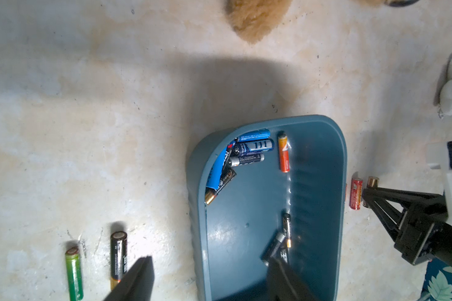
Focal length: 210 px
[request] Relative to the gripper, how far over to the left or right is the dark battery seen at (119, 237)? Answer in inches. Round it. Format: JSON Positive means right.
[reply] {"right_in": -3}
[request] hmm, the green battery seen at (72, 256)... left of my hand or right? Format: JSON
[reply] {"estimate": "left"}
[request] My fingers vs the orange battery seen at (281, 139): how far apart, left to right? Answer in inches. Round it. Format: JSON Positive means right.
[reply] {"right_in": 3}
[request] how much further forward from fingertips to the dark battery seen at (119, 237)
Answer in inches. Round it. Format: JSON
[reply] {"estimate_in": 3}
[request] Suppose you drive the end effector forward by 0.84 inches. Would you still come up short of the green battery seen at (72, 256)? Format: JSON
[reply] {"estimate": true}
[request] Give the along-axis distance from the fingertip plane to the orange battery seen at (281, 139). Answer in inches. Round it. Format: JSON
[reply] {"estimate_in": 6}
